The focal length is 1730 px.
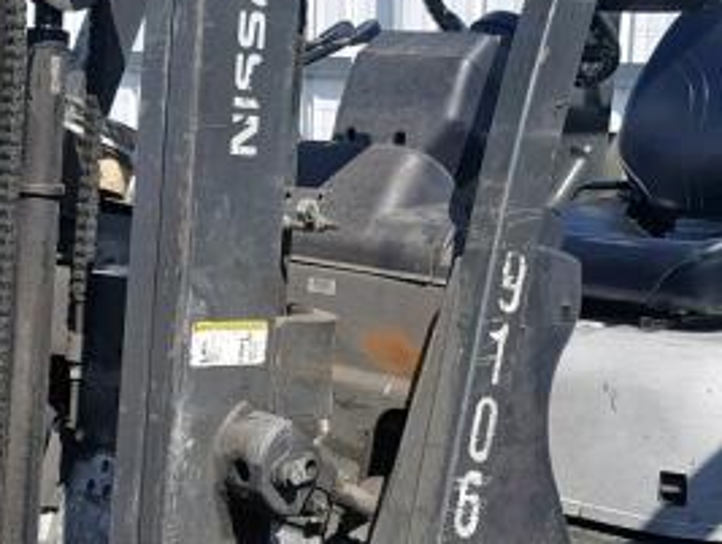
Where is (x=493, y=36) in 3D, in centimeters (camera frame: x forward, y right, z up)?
(429, 33, 58)

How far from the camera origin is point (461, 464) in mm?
2850

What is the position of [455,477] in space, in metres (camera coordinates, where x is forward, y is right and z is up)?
(2.85, 0.16, -0.34)

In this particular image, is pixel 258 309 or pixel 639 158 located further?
pixel 639 158

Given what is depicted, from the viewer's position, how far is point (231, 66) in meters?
2.62

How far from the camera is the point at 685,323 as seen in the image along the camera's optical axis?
4.19m

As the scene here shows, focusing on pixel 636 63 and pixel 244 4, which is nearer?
pixel 244 4

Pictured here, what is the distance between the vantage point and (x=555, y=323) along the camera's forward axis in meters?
2.99

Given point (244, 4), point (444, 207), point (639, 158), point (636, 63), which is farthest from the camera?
point (636, 63)

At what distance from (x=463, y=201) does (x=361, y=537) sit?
2.01 ft

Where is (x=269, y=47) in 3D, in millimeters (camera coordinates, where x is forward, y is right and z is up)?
(2670, -142, 346)

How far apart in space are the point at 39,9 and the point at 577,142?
251 centimetres

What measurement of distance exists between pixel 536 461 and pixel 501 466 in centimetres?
10

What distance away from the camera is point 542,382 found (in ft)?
9.80

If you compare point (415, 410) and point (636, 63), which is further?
point (636, 63)

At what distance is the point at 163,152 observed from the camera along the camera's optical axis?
2.62 meters

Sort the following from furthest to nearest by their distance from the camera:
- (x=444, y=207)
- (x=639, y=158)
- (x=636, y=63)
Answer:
(x=636, y=63), (x=639, y=158), (x=444, y=207)

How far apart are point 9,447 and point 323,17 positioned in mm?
10116

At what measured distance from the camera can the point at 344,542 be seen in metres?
2.98

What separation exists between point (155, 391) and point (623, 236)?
2.12m

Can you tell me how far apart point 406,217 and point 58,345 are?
2.15ft

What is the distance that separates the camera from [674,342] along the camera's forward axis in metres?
4.00

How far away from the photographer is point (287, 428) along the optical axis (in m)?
2.66
